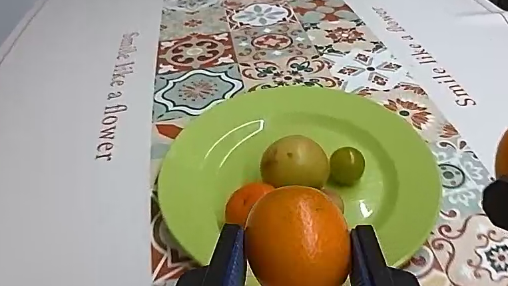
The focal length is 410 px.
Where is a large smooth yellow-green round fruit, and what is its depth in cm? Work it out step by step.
Location: (295, 159)
Edges: (261, 159), (328, 163)
Size in pixels = √((328 − 261)² + (163 − 159)²) = 67 px
Real size ≈ 4.8 cm
Depth = focal length × real size ÷ size in pixels = 410 × 4.8 ÷ 67 = 29.4 cm
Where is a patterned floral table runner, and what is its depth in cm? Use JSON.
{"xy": [255, 23], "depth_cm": 56.9}
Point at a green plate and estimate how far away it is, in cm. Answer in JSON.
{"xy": [214, 156], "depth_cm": 33.6}
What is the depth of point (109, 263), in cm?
26.5
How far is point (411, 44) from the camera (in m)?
0.53
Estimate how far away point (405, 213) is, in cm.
28.8
